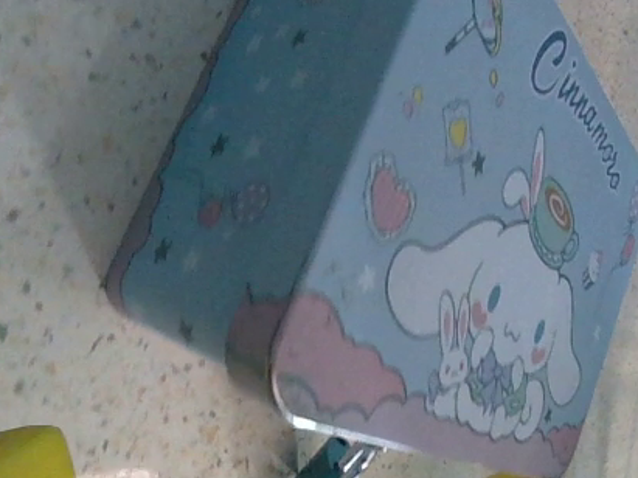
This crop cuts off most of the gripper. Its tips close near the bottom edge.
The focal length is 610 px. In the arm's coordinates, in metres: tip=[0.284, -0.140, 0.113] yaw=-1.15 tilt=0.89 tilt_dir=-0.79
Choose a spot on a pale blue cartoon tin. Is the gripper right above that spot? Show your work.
Pale blue cartoon tin: pixel (391, 216)
Where the gripper would land: (220, 388)
Offset right in the image ≈ 0.039 m
Offset up in the image ≈ 0.030 m
Image right, in the arm's axes = (cos(yaw), sin(yaw)) = (cos(-1.15), sin(-1.15)) = (0.408, -0.913)
Image up, in the arm's axes = (-sin(yaw), cos(yaw)) = (0.913, 0.408)
Move = offset right × image right + offset up × image up = 0.039 × (0.408, -0.913) + 0.030 × (0.913, 0.408) = (0.043, -0.023) m
Goal = tip + move = (0.284, -0.140) + (0.043, -0.023) = (0.327, -0.163) m
Length of the move = √(0.043² + (-0.023)²) = 0.049 m
Lined up (within 0.02 m)? 0.049 ≥ 0.02, so no
